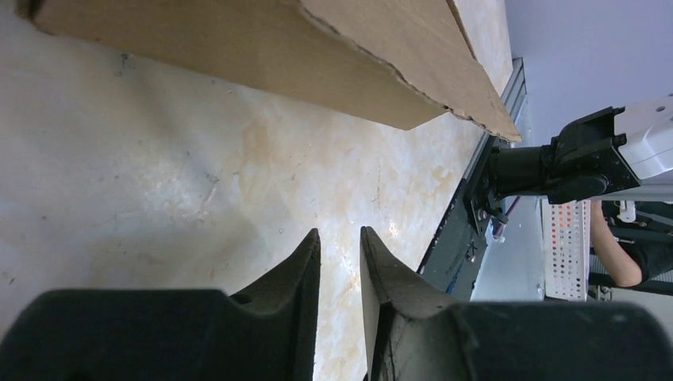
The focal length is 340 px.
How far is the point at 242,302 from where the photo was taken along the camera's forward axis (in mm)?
69

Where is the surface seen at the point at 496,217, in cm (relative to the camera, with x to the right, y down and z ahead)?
(21.3, 3.8, 47.1)

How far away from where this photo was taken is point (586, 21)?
0.557 m

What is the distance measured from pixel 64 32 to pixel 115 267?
0.075m

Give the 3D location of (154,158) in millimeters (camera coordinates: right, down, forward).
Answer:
(-69, -12, 125)

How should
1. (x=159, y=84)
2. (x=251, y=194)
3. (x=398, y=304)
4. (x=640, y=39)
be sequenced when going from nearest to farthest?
(x=398, y=304) < (x=159, y=84) < (x=251, y=194) < (x=640, y=39)

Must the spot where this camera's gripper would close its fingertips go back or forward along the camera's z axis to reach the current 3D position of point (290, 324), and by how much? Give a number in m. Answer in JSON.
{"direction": "back", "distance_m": 0.075}

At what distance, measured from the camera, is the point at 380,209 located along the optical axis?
25.2cm

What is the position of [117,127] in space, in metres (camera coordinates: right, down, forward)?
(-0.076, -0.021, 0.116)

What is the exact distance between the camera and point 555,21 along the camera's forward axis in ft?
1.898

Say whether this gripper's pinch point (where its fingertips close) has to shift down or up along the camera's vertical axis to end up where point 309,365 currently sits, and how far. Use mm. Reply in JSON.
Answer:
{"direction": "down", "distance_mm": 42}

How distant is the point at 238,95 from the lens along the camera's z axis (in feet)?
0.504

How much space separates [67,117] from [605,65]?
0.743m

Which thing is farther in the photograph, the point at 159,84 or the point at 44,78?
the point at 159,84

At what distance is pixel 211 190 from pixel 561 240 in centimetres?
91.8

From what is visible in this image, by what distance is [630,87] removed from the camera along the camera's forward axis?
0.582 metres

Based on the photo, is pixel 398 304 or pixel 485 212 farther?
pixel 485 212

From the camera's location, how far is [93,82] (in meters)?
0.110

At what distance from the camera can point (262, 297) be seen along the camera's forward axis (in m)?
0.074

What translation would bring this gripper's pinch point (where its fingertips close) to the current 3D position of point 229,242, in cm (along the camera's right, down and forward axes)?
(-5.0, 0.4, 0.2)

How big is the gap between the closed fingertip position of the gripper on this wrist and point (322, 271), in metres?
0.060

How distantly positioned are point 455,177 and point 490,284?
0.192 m

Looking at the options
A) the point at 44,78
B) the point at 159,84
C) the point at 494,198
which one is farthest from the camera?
the point at 494,198

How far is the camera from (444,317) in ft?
0.132

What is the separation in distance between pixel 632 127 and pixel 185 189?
404mm

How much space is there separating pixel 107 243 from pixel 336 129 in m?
0.134
